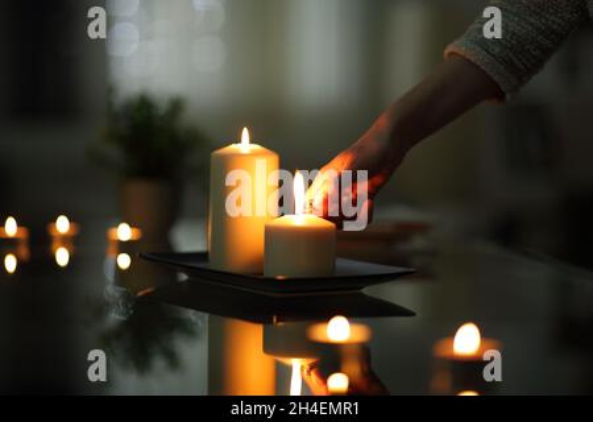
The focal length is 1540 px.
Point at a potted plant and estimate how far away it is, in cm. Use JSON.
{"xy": [149, 158], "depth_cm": 272.7}
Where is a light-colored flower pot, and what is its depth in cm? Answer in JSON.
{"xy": [150, 205], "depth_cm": 267.8}
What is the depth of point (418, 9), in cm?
362.8
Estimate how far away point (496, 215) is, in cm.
365.2
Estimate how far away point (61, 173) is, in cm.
358.1
